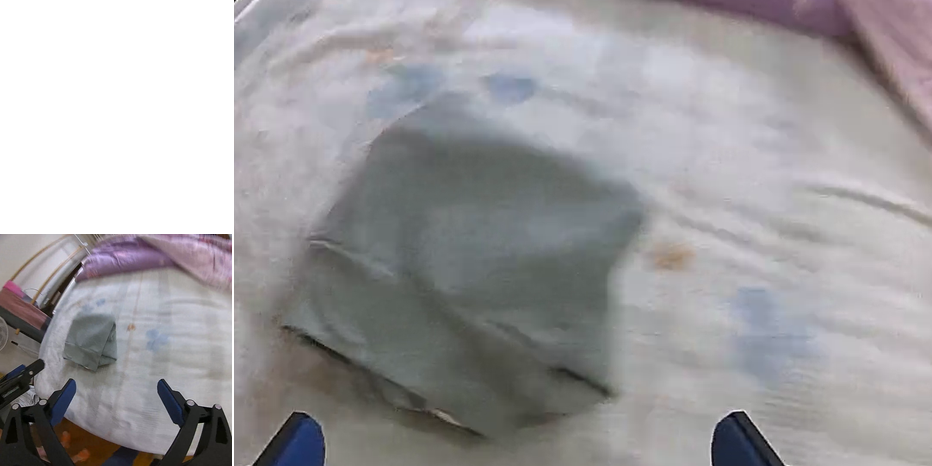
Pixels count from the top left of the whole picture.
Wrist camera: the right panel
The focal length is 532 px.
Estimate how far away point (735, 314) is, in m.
0.42
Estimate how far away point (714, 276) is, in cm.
43.4
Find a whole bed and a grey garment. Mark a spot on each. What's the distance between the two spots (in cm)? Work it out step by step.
Whole bed: pixel (819, 340), depth ≈ 40.4 cm
Grey garment: pixel (466, 271), depth ≈ 36.5 cm
Gap in the image plane ≈ 30.3 cm
Depth gap = 40.4 - 36.5 = 3.9 cm
Total distance = √(gap in the image plane² + depth gap²) = √(30.3² + 3.9²) = 30.5 cm
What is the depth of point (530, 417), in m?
0.38
